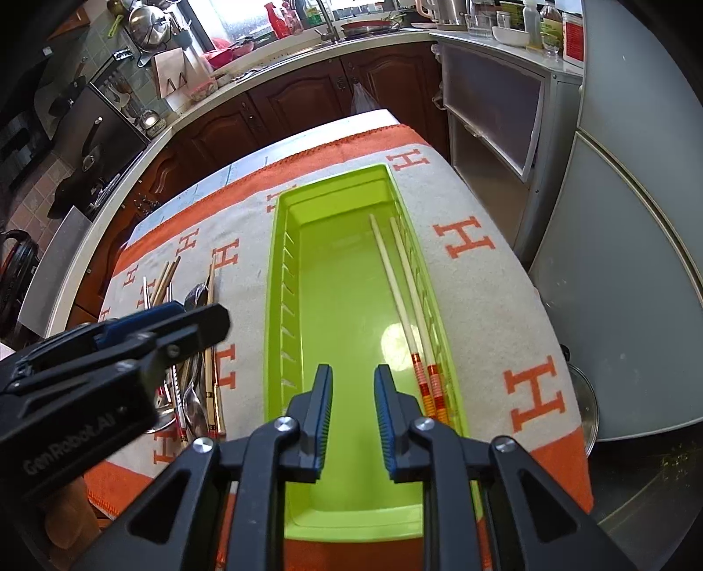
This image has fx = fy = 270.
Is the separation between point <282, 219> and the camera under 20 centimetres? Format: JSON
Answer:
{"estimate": false}
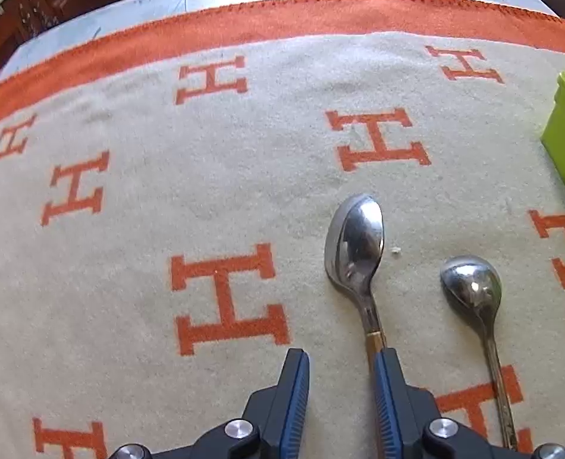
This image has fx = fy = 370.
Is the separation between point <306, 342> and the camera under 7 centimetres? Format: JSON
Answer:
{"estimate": false}
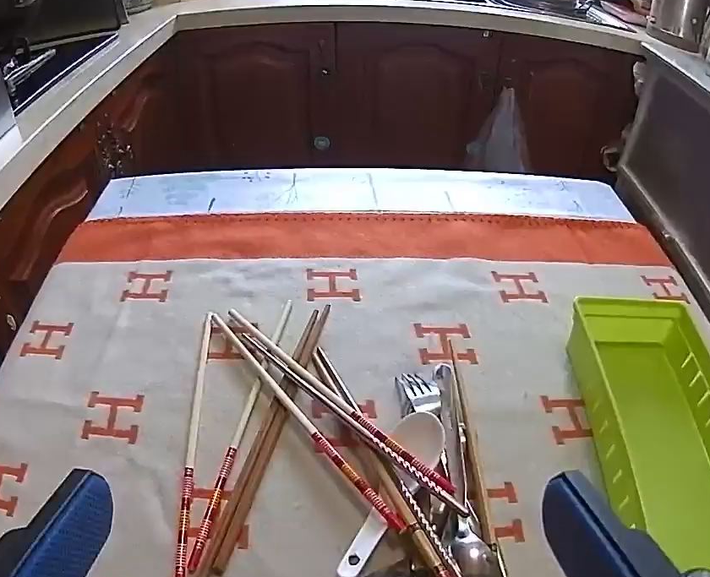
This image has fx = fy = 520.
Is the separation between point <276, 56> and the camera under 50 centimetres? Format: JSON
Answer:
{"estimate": false}
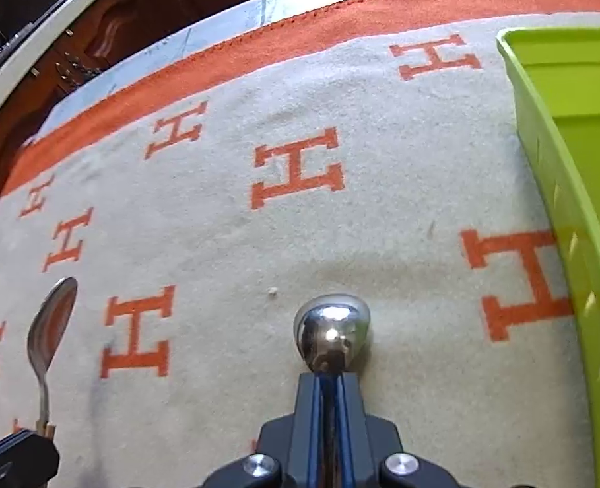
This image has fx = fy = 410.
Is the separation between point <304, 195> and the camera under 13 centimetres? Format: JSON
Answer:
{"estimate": false}
